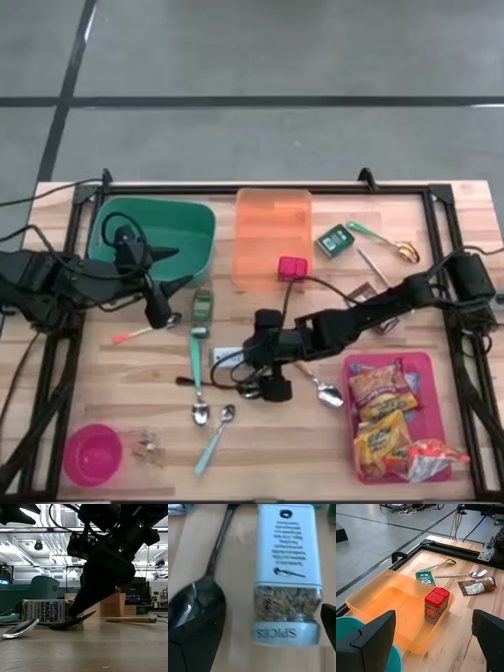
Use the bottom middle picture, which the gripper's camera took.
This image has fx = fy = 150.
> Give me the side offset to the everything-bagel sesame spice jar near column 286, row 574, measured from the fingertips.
right 0.4 centimeters
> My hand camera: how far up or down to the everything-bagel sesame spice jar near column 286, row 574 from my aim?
up 3.0 centimeters
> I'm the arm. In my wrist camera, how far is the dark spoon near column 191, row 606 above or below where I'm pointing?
up 0.7 centimeters
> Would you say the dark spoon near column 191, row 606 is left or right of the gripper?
left
